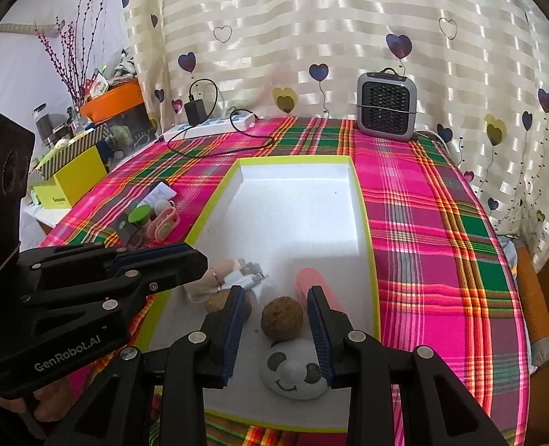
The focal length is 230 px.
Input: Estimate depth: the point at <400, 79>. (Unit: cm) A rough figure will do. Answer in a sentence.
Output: The z-distance from the camera to the point at <400, 79> is 32 cm.
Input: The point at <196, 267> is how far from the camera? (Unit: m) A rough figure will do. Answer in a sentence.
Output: The camera sees the point at <196, 267> at a depth of 0.13 m.
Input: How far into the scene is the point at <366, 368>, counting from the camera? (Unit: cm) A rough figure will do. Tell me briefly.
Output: The point at <366, 368> sits 6 cm from the camera.
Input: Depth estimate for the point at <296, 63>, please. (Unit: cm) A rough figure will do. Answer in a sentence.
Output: The range from the camera to the point at <296, 63> is 45 cm.
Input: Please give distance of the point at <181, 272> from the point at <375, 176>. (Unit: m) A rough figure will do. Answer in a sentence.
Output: The vector from the point at <181, 272> to the point at <375, 176> has a length of 0.28 m.
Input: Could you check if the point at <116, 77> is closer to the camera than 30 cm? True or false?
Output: false
